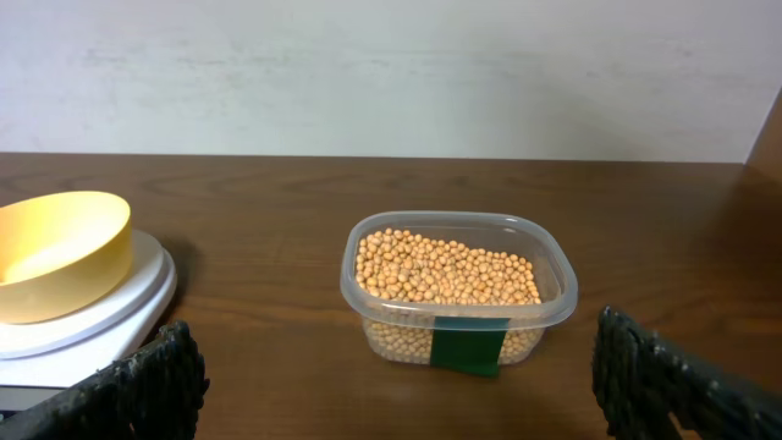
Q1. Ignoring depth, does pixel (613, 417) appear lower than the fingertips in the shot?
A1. Yes.

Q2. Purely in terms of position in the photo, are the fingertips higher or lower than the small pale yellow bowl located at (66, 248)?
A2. Lower.

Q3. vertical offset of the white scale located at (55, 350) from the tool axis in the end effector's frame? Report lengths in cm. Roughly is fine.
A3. Down by 12 cm.

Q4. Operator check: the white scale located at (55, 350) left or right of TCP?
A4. Left.

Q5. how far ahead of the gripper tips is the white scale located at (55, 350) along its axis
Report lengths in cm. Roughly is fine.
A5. 13 cm.

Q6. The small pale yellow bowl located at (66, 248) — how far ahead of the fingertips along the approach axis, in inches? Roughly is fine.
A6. 8 in.

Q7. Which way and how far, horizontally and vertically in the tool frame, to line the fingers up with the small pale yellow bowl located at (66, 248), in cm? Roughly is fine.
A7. Left by 27 cm, then down by 9 cm.

